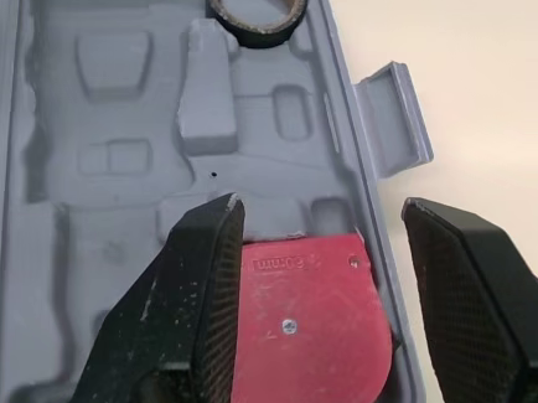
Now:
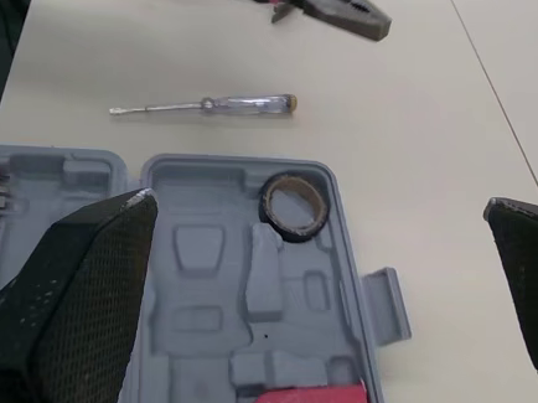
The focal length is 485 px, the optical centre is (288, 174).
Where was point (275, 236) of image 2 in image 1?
[226, 36]
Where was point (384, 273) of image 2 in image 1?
[390, 72]
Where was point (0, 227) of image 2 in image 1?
out of view
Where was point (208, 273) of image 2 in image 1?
[127, 93]
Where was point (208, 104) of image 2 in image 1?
out of view
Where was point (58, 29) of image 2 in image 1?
out of view
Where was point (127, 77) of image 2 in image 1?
out of view
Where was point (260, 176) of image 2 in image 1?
out of view
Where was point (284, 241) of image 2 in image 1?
[241, 45]
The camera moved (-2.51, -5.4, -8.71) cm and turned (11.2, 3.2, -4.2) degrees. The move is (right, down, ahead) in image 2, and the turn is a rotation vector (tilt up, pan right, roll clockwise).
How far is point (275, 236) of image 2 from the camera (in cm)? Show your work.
Match in image 1: (226, 36)
Lens distortion: small
Without the rotation = (226, 36) rotated by (-11.2, -3.2, 4.2) degrees = (208, 129)
Disparity in y = 129 - 236 = -107 px
Pixels from centre = 129 - 174 = -45 px
Depth = (focal length * move down - pixels from centre * move ahead) / disparity = (485 * (-5.4) - (-45) * (-8.71)) / (-107) = (-2619 - 391.95) / (-107) = -3010.95 / (-107) = 28.1 cm
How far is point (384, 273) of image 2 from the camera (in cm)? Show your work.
Match in image 1: (390, 72)
Lens distortion: small
Without the rotation = (390, 72) rotated by (-11.2, -3.2, 4.2) degrees = (364, 175)
Disparity in y = 175 - 273 = -98 px
Pixels from centre = 175 - 174 = 1 px
Depth = (focal length * move down - pixels from centre * move ahead) / disparity = (485 * (-5.4) - 1 * (-8.71)) / (-98) = (-2619 - (-8.71)) / (-98) = -2610.29 / (-98) = 26.6 cm
